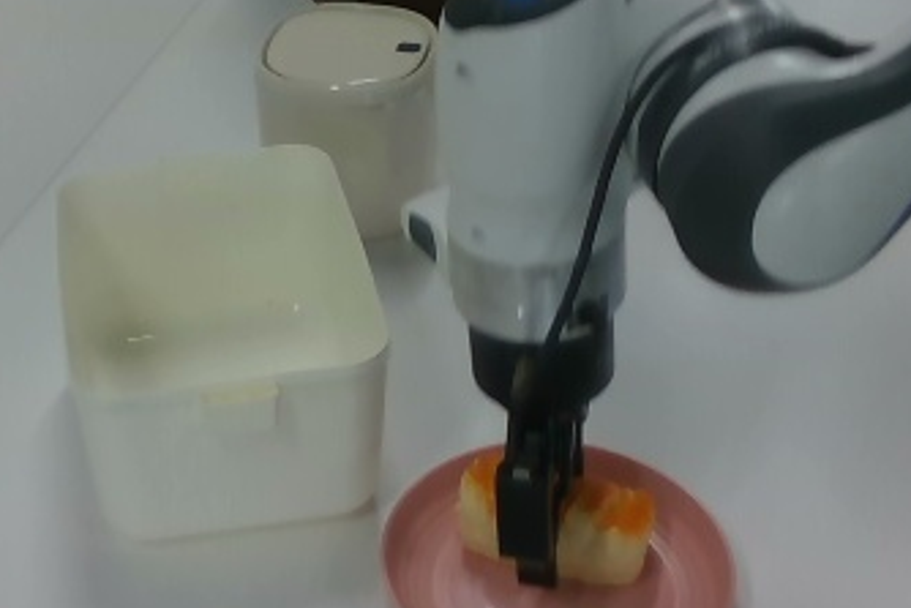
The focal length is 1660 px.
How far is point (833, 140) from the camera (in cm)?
66.9
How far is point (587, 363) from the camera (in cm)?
83.1
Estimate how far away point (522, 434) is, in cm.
85.7
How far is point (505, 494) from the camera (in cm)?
84.2
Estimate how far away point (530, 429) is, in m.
0.85
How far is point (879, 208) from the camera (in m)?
0.68
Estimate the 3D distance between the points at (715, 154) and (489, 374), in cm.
20.4
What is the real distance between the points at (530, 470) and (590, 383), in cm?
5.3
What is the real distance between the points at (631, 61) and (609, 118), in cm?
2.8
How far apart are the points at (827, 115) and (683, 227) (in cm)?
7.5
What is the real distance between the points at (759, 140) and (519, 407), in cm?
22.2
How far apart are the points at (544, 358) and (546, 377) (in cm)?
1.3
